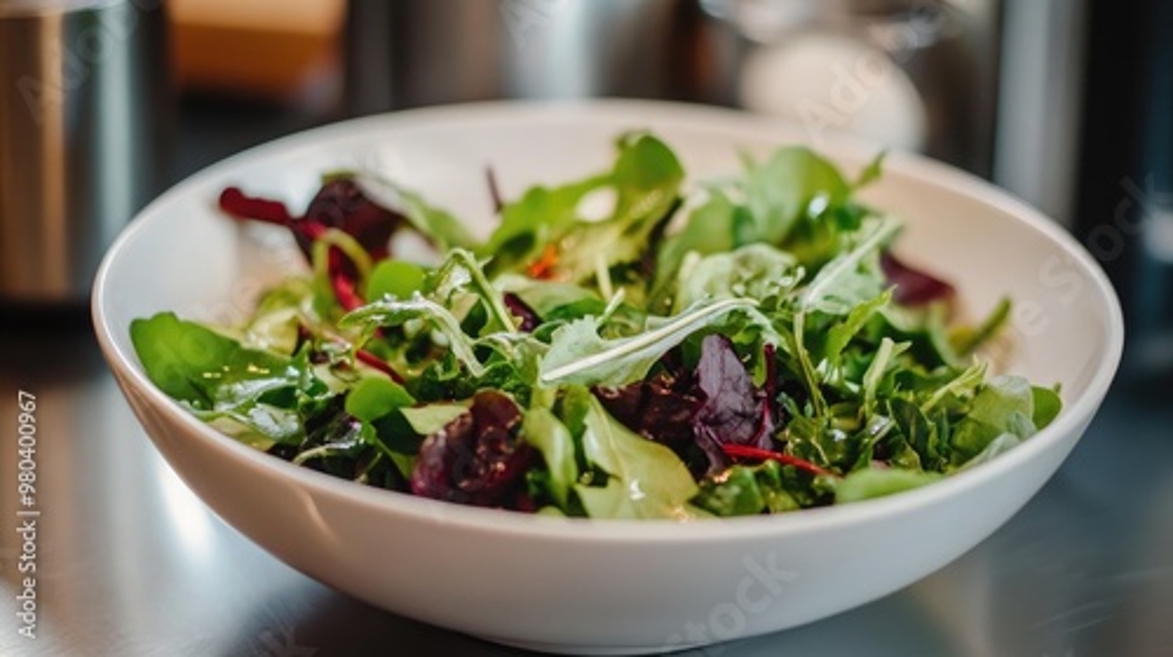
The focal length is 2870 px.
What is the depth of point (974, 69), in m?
0.940
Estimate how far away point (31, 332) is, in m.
0.888
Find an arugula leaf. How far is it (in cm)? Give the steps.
Location: (622, 353)
Opposite edges: (540, 371), (756, 303)
Size in pixels = √((756 - 540)² + (371 - 303)²) = 226 px
Real size ≈ 5.5 cm
Distance from the camera = focal length · real size / size in pixels = 2870 · 5.5 / 226 = 69.8 cm
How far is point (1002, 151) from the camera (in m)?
0.937
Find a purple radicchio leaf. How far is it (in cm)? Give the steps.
Location: (730, 404)
Opposite edges: (721, 336), (728, 465)
Size in pixels = √((728 - 721)² + (465 - 336)²) = 129 px
Real size ≈ 3.1 cm
Distance from the camera = focal length · real size / size in pixels = 2870 · 3.1 / 129 = 69.0 cm
